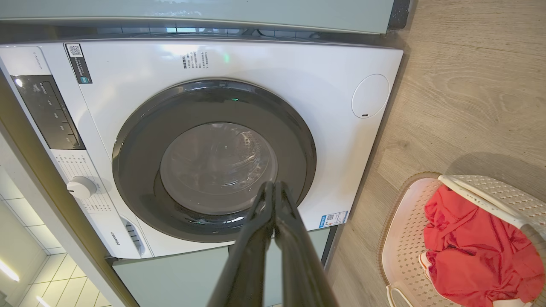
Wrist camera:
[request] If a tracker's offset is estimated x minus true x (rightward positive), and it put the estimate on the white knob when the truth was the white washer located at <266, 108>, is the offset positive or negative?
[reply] Negative.
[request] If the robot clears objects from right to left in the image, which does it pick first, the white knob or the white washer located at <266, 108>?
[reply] The white washer.
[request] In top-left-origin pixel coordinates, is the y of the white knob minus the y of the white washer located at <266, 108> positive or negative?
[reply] Positive.
